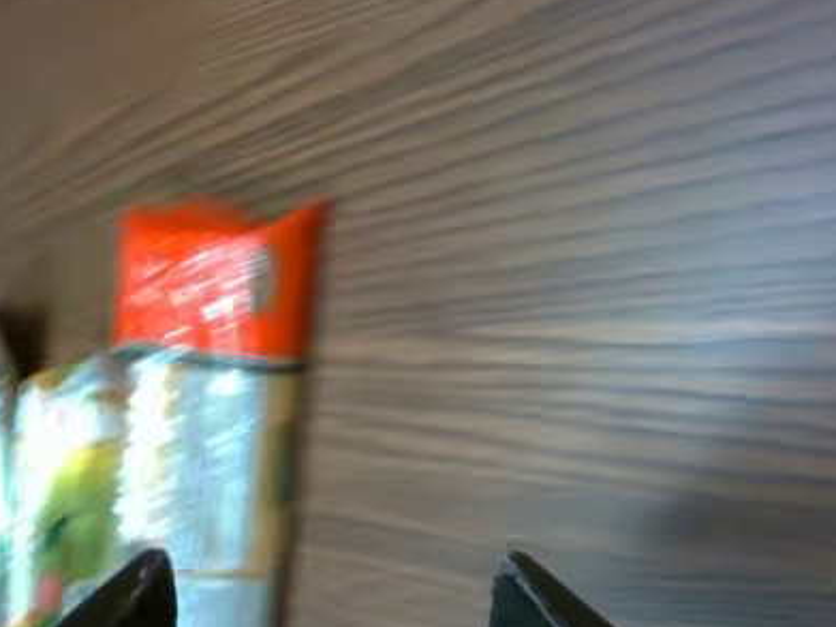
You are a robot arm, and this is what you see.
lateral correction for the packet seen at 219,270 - left
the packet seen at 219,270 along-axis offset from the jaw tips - 17.6 centimeters
